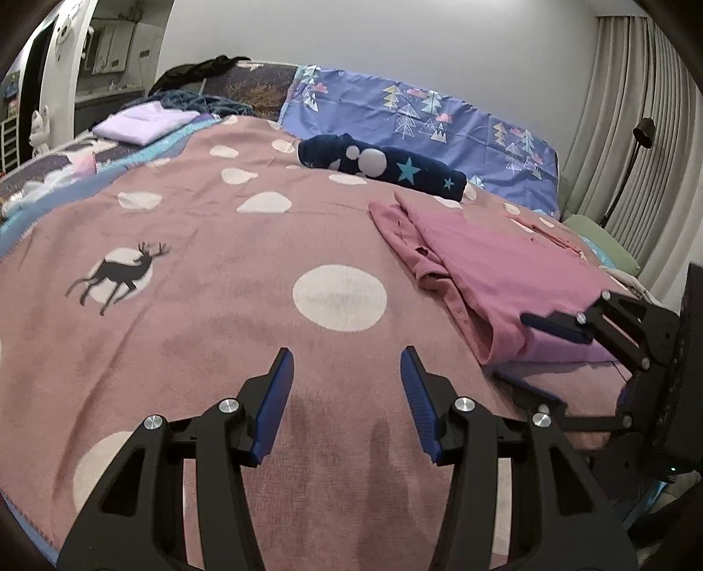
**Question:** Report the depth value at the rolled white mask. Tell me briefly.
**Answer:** This photo doesn't show any rolled white mask.

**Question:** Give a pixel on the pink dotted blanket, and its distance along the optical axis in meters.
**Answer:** (264, 246), 0.228 meters

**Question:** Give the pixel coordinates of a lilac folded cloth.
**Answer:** (145, 123)

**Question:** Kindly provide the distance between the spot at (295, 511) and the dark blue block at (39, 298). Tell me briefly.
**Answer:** I don't see a dark blue block.

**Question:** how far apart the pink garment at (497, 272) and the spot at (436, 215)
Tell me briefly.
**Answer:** Close to 0.152 meters.

